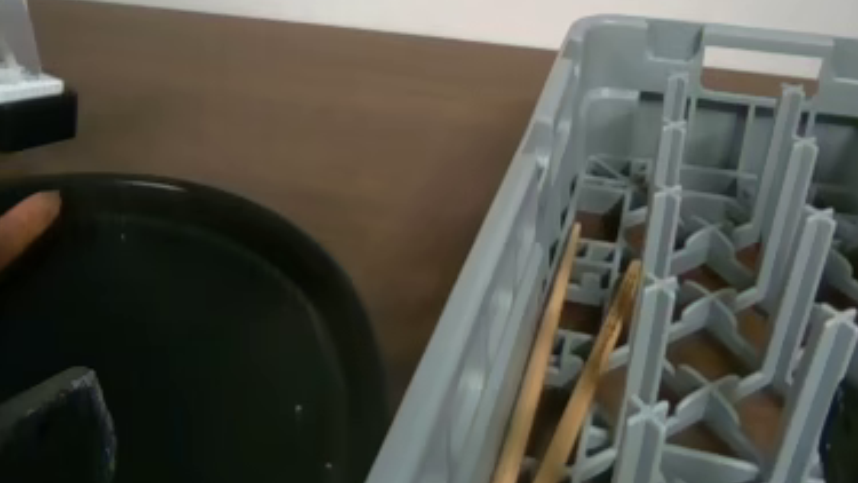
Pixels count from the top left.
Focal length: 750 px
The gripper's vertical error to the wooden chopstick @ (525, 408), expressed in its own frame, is 135mm down.
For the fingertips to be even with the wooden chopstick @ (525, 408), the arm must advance 138mm.
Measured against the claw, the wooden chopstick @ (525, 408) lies right.
